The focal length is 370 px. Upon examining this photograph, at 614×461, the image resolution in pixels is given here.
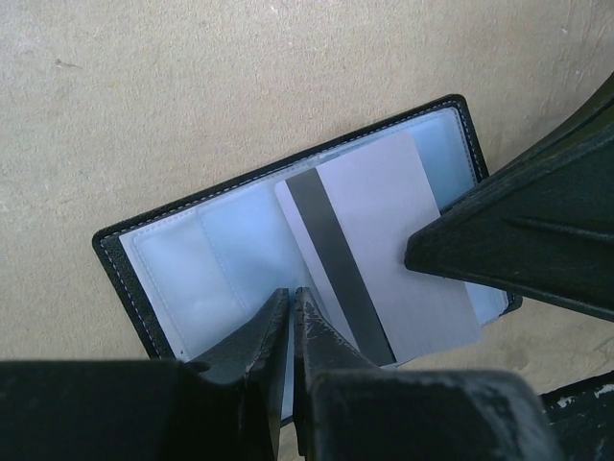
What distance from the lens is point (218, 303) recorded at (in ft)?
0.483

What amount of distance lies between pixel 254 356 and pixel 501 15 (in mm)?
177

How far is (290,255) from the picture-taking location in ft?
0.490

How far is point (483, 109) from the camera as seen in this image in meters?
0.166

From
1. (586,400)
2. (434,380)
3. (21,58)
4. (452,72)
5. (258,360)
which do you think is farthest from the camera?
(586,400)

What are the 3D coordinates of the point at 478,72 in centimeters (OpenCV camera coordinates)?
(7.4, -7.1, 16.4)

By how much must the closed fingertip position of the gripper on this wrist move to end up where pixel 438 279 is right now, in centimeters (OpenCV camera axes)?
(6.1, -0.6, 0.8)

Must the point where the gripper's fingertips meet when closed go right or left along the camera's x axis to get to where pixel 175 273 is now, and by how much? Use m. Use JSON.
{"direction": "left", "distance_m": 0.044}

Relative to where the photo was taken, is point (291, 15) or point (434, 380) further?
point (291, 15)

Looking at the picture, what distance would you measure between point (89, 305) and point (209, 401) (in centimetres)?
12.3

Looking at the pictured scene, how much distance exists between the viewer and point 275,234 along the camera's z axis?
0.481 feet

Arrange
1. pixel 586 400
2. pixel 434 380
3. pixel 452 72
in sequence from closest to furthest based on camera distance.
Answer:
1. pixel 434 380
2. pixel 452 72
3. pixel 586 400

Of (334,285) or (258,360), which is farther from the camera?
(334,285)

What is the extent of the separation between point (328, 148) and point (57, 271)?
113 mm

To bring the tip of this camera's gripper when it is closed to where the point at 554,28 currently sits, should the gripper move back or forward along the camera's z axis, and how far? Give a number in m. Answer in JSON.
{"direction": "forward", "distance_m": 0.021}

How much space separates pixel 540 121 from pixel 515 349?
0.365 feet

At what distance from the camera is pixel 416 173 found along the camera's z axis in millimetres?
150

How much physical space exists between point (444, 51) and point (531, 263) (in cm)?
9.7

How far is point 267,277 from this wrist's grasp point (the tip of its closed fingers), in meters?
0.012

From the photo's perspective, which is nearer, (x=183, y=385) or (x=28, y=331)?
(x=183, y=385)

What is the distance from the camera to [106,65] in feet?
0.432

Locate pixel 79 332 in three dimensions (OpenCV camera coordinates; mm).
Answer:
(-88, 37, 140)

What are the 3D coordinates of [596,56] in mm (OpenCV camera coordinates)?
(136, -85, 176)

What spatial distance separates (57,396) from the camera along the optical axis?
0.101 feet

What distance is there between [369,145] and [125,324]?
118 mm

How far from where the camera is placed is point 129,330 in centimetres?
14.4

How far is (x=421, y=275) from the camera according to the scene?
0.509 ft
